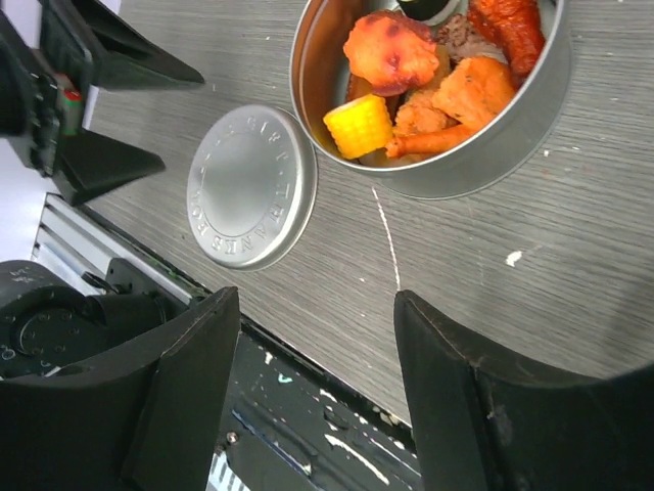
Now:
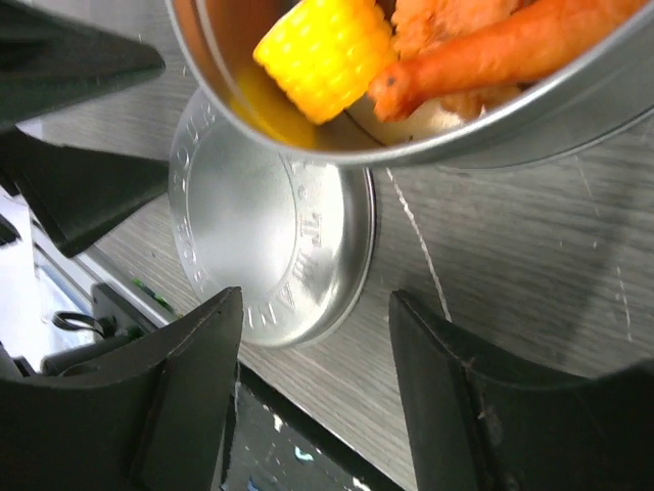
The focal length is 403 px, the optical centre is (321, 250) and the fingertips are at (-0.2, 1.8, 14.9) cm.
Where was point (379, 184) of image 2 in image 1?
[369, 200]
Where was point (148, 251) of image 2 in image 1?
[178, 234]
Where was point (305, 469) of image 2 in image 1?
[284, 389]
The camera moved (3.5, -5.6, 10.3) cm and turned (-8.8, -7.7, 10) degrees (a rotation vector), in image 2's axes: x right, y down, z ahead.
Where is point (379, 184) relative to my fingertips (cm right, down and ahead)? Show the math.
Same point in image 1: (369, 200)
Lens distortion: small
Corrected for the turn = (369, 200) rotated by (8.8, 7.7, -10) degrees = (412, 121)
Disparity in y = 121 − 184 = -63 px
Pixels from centre = 121 − 250 = -129 px
Depth = (focal length × move down − pixels from centre × move ahead) ÷ disparity = (403 × (-5.6) − (-129) × 10.3) ÷ (-63) = (-2256.8 − (-1328.7)) ÷ (-63) = -928.1 ÷ (-63) = 14.7 cm
Right of the camera = (x − centre x) × depth ÷ focal length = (379 − 321) × 14.7 ÷ 403 = 2.1 cm
Down from the camera = (y − centre y) × depth ÷ focal length = (184 − 250) × 14.7 ÷ 403 = -2.4 cm
Offset = (right, down, depth) − fingertips = (2.1, -2.4, 14.7) − (-0.2, 1.8, 14.9) = (2.3, -4.2, -0.2) cm
Would closing now pinch that exact spot? no
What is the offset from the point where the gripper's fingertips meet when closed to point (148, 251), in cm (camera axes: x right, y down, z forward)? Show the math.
Same point in image 1: (178, 234)
Lens distortion: small
Corrected for the turn = (178, 234) rotated by (8.8, 7.7, -10) degrees = (229, 193)
Disparity in x = 229 − 148 = 81 px
Pixels from centre = 229 − 321 = -92 px
Depth = (focal length × move right − pixels from centre × move ahead) ÷ disparity = (403 × 3.5 − (-92) × 10.3) ÷ 81 = (1410.5 − (-947.6)) ÷ 81 = 2358.1 ÷ 81 = 29.1 cm
Right of the camera = (x − centre x) × depth ÷ focal length = (148 − 321) × 29.1 ÷ 403 = -12.5 cm
Down from the camera = (y − centre y) × depth ÷ focal length = (251 − 250) × 29.1 ÷ 403 = 0.1 cm
Offset = (right, down, depth) − fingertips = (-12.5, 0.1, 29.1) − (-0.2, 1.8, 14.9) = (-12.3, -1.7, 14.2) cm
Would closing now pinch that exact spot? no
